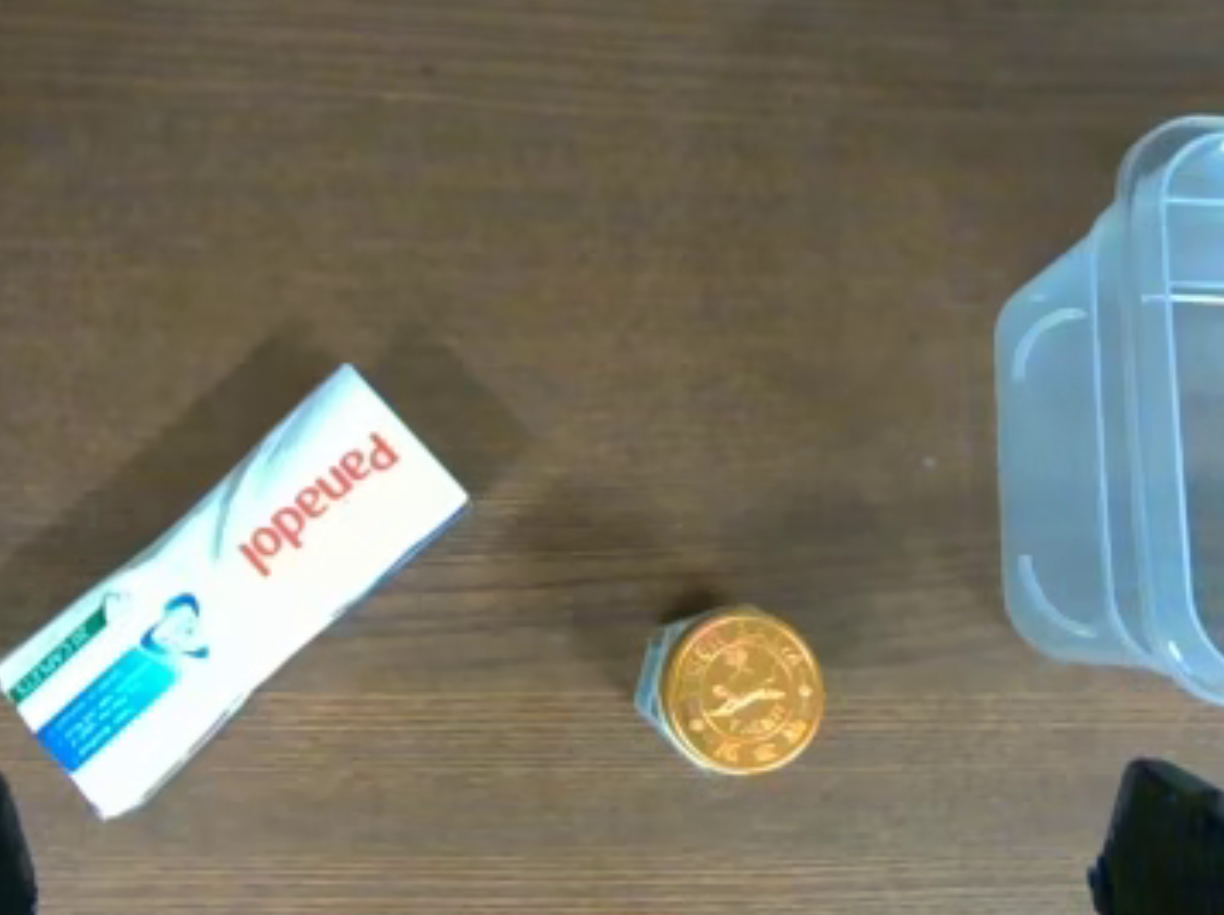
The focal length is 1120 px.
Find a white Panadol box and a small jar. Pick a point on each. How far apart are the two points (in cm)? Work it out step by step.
White Panadol box: pixel (142, 666), depth ≈ 27.8 cm
Small jar: pixel (728, 693), depth ≈ 26.8 cm
Gap across the image ≈ 14.6 cm
Depth gap = 27.8 - 26.8 = 1.0 cm
Distance = √(gap across the image² + depth gap²) = √(14.6² + 1.0²) = 14.6 cm
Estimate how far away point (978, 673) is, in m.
0.326
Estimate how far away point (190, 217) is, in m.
0.336
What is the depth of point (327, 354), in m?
0.331
